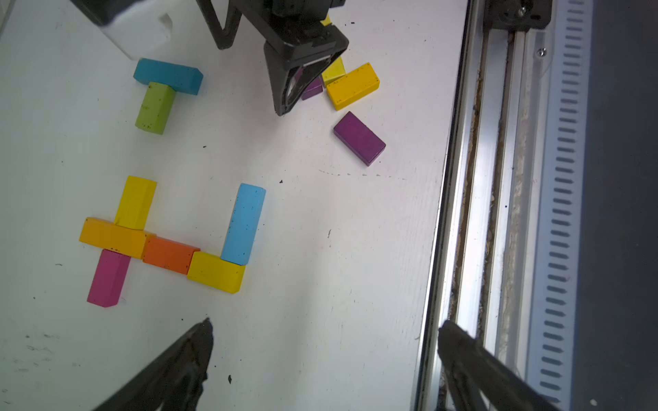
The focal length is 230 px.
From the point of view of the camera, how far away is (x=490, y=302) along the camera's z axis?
244mm

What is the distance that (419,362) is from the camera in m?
0.244

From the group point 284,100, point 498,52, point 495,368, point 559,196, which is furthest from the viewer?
point 498,52

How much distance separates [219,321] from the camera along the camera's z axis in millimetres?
271

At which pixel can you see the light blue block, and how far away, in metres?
[243,224], 0.269 metres

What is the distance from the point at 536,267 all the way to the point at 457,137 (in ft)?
0.506

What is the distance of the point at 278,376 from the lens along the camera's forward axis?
256 mm

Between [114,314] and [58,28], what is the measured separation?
0.423 metres

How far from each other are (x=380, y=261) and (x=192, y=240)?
23.0 cm

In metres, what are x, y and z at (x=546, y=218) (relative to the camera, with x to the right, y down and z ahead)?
(0.237, 0.015, 0.247)

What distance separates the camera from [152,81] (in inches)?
12.25

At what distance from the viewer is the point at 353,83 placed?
28.1 centimetres

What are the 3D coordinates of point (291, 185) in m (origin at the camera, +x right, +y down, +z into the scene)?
(-0.042, -0.020, 0.285)

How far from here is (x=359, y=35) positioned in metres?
0.304

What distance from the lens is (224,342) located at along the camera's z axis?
10.51 inches

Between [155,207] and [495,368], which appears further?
[155,207]

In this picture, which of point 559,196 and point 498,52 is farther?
point 498,52

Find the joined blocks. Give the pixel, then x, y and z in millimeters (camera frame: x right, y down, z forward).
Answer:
[170,254], at (-184, 58, 274)

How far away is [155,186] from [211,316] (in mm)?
173
